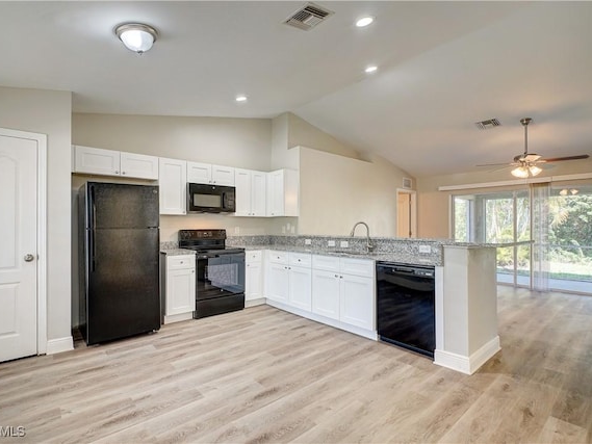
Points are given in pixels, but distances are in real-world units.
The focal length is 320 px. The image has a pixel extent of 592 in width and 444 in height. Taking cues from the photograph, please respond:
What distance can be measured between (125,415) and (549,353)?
3.83m

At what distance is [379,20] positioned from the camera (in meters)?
2.61

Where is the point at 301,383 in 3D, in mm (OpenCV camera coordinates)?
(38, 1297, 2588)

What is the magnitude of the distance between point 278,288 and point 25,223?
3065mm

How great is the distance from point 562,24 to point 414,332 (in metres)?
3.25

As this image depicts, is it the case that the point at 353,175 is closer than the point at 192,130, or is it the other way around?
the point at 192,130

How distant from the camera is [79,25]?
82.0 inches

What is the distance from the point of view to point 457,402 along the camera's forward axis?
235 cm

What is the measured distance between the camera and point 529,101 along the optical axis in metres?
4.38

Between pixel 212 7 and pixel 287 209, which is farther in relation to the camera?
pixel 287 209

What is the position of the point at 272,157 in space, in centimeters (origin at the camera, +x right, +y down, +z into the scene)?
(-44, -117, 585)

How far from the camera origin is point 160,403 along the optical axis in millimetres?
2257

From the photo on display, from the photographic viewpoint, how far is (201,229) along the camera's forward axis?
15.9ft

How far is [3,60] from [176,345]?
288cm

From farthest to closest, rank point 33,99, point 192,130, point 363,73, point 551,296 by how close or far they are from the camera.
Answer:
point 551,296
point 192,130
point 363,73
point 33,99

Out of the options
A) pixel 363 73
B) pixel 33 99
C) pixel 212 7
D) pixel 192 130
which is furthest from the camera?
pixel 192 130

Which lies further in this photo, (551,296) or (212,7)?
(551,296)

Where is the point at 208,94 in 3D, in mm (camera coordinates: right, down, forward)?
(-1026, -1494, 3727)

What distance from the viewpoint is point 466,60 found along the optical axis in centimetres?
379

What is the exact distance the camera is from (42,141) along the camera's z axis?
9.83 ft

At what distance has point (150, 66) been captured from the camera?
9.15ft

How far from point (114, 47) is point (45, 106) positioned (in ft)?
4.05

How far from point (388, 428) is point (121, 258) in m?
2.96
